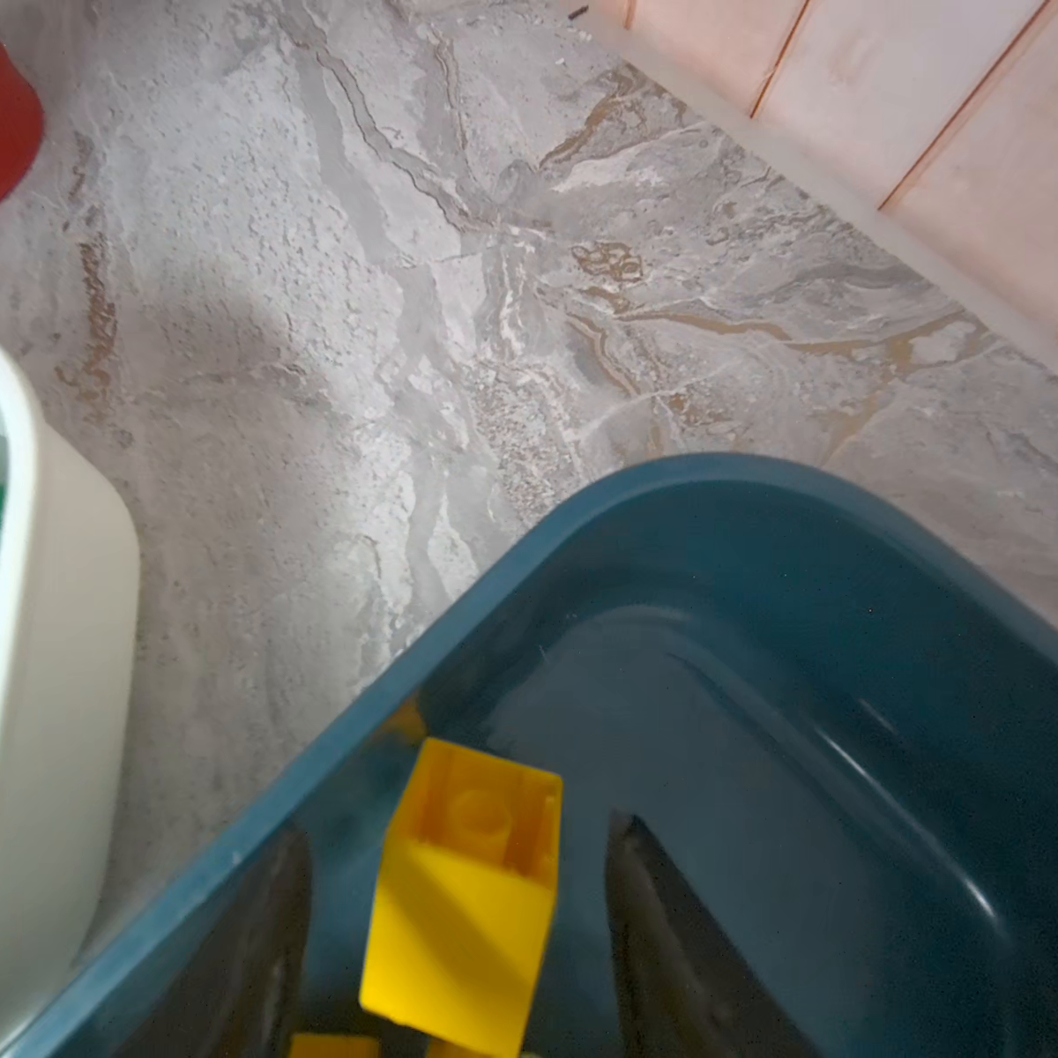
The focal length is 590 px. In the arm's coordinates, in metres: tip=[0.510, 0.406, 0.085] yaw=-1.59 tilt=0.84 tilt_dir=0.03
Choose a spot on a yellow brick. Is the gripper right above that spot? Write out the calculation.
Yellow brick: pixel (468, 897)
Where the gripper would land: (449, 843)
Gap right in the picture ≈ 0.003 m
Gap up in the picture ≈ -0.009 m
Picture right, in the arm's axes = (cos(yaw), sin(yaw)) = (cos(-1.59), sin(-1.59)) = (-0.019, -1.000)
Picture up, in the arm's axes = (-sin(yaw), cos(yaw)) = (1.000, -0.019)
Move = gap right × picture right + gap up × picture up = 0.003 × (-0.019, -1.000) + (-0.009) × (1.000, -0.019) = (-0.009, -0.003) m
New position = tip + move = (0.510, 0.406) + (-0.009, -0.003) = (0.501, 0.403) m
Distance to move = √((-0.009)² + (-0.003)²) = 0.009 m
Lined up (within 0.02 m)? 0.009 < 0.02, so yes
